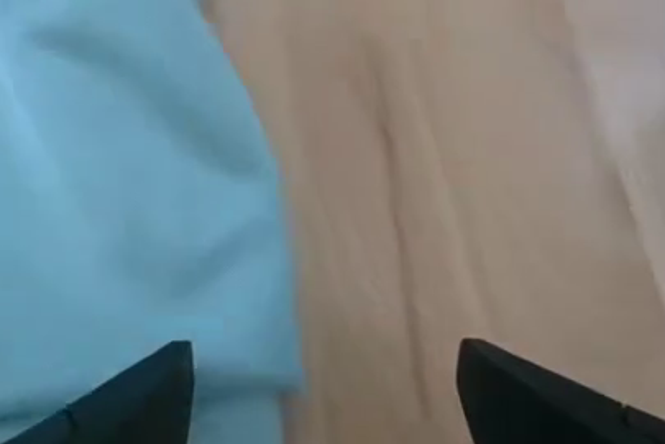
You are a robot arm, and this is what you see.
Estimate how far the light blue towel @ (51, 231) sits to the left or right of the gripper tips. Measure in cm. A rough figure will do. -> left by 7 cm
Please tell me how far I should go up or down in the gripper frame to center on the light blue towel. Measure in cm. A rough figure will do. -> up by 2 cm
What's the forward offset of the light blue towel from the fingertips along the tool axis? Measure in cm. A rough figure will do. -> approx. 3 cm
